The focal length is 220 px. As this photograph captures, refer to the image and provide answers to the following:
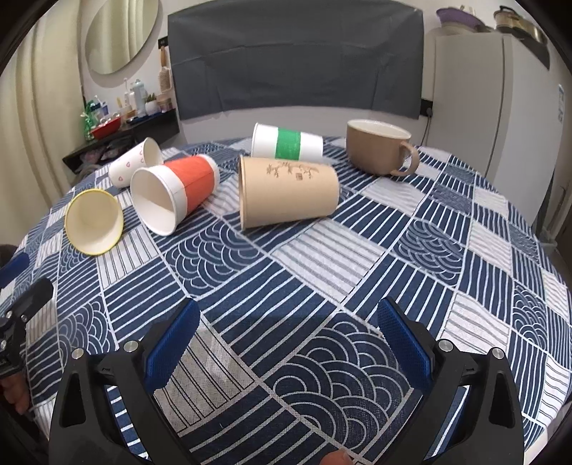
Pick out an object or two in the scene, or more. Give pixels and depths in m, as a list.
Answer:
- tan cup [288, 191]: 0.179 m
- green-banded cup [288, 143]: 0.261 m
- heart-print cup [136, 161]: 0.278 m
- brown mug [381, 147]: 0.260 m
- orange-banded cup [175, 191]: 0.180 m

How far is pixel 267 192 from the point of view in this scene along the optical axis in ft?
0.567

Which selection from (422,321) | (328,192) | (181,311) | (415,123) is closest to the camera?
(181,311)

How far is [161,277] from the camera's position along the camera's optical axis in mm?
169

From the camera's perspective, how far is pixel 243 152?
38.8 cm

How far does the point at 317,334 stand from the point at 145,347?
103 mm

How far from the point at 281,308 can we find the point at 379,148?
24.3cm

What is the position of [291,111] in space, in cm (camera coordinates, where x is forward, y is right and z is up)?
(86.3, 3.0, 55.9)

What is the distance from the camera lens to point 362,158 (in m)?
0.289

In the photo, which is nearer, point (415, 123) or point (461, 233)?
point (461, 233)

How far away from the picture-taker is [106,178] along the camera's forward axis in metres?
0.372

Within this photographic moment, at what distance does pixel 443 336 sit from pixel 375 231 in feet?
0.395

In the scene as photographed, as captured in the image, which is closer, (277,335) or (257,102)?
(277,335)

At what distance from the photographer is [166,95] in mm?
795

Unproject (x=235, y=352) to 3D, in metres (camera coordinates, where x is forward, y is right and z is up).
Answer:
(0.123, -0.031, -0.072)

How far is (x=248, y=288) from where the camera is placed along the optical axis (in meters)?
0.161

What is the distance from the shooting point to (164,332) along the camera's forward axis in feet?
0.245

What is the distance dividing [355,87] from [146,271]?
997 mm
